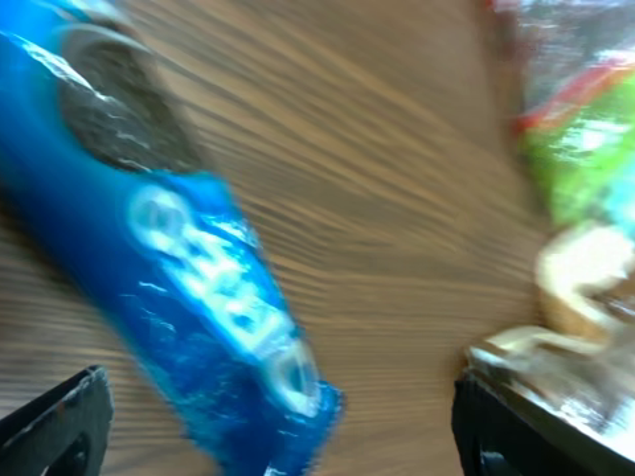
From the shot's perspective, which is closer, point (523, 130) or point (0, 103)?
point (0, 103)

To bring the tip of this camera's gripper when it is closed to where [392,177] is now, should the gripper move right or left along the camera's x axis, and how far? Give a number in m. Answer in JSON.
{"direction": "right", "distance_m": 0.044}

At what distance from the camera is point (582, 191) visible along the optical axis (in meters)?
0.287

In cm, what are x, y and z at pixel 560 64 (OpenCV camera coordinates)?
(14.0, -10.1, 25.9)

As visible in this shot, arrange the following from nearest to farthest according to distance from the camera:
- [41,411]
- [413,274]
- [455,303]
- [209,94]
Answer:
[41,411]
[209,94]
[413,274]
[455,303]

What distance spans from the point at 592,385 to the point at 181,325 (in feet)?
0.850

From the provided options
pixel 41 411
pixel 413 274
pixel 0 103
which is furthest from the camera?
pixel 413 274

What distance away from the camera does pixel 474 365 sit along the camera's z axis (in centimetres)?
26.7

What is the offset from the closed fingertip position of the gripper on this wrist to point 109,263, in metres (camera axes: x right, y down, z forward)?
(-0.043, -0.028, 0.008)

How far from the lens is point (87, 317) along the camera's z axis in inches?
5.00

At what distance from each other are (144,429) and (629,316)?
0.327m

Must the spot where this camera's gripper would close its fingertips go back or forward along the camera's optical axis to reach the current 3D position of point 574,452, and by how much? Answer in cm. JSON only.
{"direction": "back", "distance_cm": 3.1}

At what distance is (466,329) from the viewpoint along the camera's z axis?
0.261 metres

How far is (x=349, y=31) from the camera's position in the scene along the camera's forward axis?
0.630ft

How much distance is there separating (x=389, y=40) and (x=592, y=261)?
0.231m

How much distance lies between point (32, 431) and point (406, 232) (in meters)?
0.186

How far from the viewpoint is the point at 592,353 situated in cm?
28.2

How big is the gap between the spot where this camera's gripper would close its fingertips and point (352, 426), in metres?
0.125

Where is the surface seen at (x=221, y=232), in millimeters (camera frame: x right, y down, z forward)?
(-25, -2, 112)

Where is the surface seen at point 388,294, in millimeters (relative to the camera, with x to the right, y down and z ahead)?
(34, 28, 216)

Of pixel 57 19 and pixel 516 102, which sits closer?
pixel 57 19

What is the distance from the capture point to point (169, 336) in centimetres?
10.8

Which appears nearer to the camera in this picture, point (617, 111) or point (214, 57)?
point (214, 57)

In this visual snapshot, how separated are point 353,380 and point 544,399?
4.85 inches

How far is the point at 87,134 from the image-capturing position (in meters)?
0.095

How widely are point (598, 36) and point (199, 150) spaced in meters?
0.245

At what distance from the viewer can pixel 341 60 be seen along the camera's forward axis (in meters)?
0.190
